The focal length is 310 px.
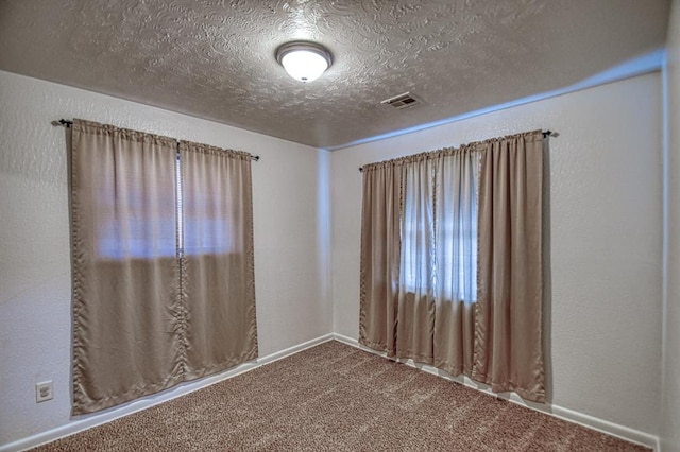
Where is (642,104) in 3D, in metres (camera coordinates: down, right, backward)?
(-0.79, 1.97, -2.04)

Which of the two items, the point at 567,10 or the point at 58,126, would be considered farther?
the point at 58,126

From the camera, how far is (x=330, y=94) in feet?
7.66

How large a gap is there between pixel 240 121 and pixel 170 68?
3.31 ft

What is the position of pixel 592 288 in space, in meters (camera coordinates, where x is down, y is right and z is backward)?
(0.44, 1.79, -2.21)

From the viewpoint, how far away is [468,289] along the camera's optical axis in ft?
9.09

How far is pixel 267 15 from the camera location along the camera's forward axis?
1436 mm

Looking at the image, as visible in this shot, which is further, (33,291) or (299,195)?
(299,195)

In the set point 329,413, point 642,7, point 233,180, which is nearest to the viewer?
point 642,7

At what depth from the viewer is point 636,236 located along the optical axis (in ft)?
6.75

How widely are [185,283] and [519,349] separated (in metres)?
2.78

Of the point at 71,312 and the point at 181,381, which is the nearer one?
the point at 71,312

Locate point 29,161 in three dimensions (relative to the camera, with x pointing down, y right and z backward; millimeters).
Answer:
(-420, -2032, -2037)

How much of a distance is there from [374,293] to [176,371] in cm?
200

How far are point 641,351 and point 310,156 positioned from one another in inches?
133

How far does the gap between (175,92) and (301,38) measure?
1.20 meters

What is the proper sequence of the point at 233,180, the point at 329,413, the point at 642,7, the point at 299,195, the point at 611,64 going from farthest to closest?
the point at 299,195, the point at 233,180, the point at 329,413, the point at 611,64, the point at 642,7

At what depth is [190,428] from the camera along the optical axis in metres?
2.22

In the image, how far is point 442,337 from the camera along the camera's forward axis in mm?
2934

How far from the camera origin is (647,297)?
202 centimetres

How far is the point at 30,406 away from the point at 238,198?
2.05m

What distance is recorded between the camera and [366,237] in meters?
3.58

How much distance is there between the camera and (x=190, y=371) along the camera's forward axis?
270 centimetres
